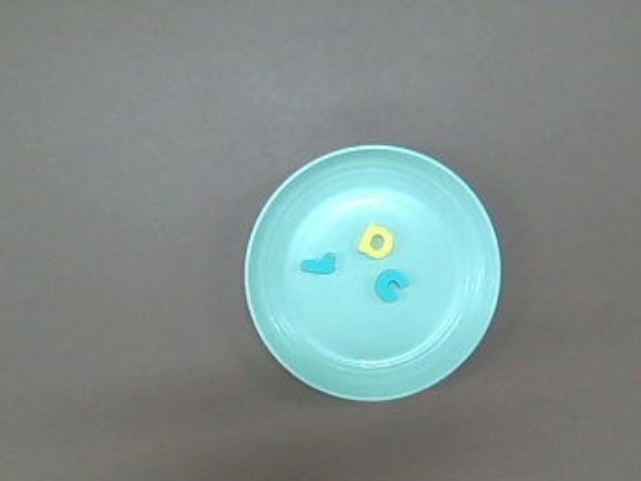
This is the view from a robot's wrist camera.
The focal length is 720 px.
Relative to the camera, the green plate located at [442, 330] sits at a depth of 22.4 inches.
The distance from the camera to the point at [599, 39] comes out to 22.6 inches.
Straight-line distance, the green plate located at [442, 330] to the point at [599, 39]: 10.1 inches.
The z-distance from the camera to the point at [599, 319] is 23.0 inches.
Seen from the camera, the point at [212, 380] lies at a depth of 22.6 inches.
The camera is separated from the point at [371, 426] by 22.9 inches.
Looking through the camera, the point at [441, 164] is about 21.5 inches away.
